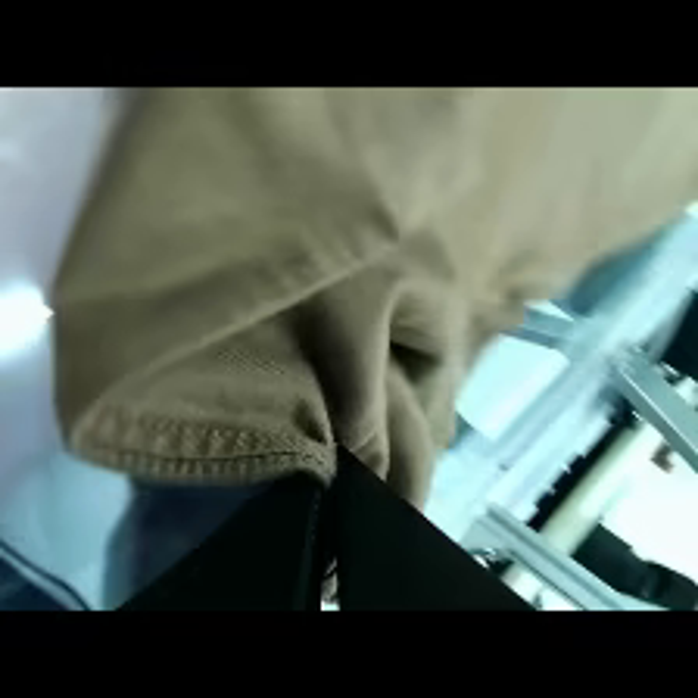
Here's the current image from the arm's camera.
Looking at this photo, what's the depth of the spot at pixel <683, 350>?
71.7 centimetres
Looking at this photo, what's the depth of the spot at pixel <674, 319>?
67.9 centimetres
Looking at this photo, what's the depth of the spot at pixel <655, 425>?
56.2 centimetres
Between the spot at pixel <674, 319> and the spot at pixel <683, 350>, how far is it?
5.4 centimetres
